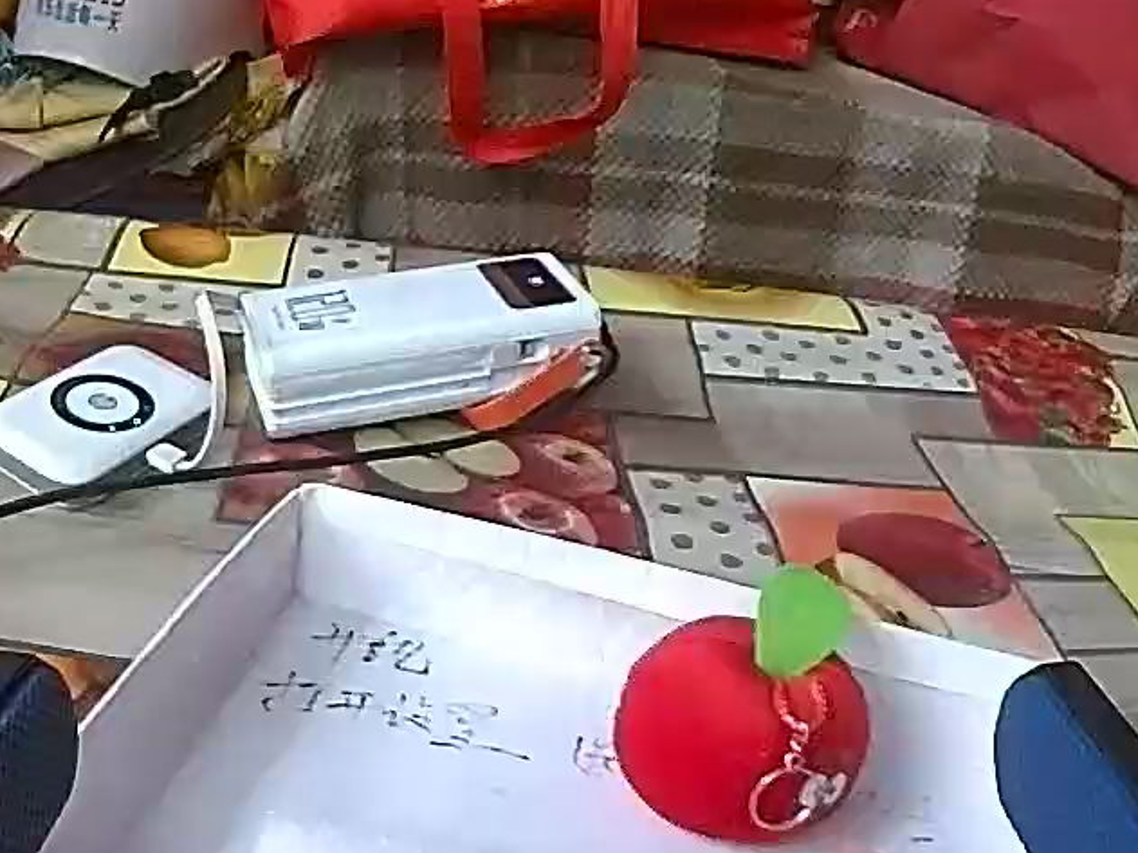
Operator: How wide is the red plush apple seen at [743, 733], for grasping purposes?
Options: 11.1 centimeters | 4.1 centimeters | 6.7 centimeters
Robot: 6.7 centimeters
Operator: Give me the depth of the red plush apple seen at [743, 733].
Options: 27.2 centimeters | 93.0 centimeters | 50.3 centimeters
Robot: 27.2 centimeters
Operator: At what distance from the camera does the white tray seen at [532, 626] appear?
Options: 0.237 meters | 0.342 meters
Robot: 0.342 meters
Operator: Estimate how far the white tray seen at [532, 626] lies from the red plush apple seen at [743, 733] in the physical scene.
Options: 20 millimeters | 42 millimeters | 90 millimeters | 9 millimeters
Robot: 90 millimeters
